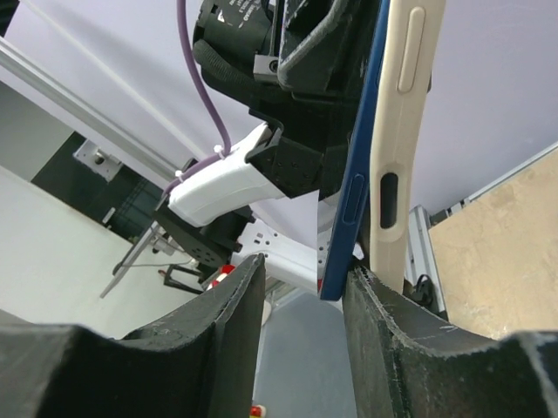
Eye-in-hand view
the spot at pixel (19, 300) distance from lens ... 2.288 meters
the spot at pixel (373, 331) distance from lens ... 0.080 meters
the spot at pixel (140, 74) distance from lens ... 0.786 meters
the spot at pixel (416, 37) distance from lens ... 0.078 meters
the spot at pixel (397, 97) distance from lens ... 0.086 meters
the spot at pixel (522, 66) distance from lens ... 0.582 meters
